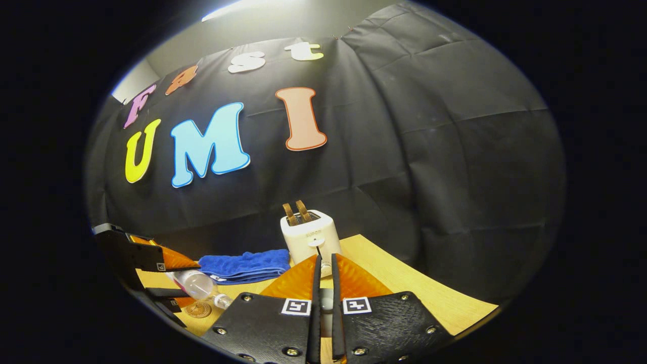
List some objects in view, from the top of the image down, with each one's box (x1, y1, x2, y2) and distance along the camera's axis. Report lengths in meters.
1. blue letter M: [171, 102, 250, 188], 0.480 m
2. white toaster: [280, 210, 342, 278], 0.326 m
3. blue towel: [198, 249, 290, 285], 0.386 m

